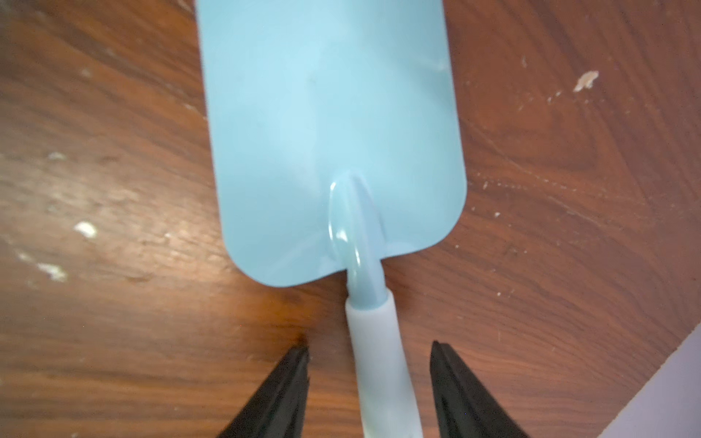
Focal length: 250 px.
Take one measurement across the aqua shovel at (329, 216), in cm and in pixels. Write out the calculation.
Physical span ≈ 7.9 cm
Edges: (222, 229), (465, 200)
Apparent span = √((465 - 222)² + (229 - 200)²) = 245 px
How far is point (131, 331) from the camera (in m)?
0.08
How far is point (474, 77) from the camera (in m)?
0.08
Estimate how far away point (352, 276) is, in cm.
7.8
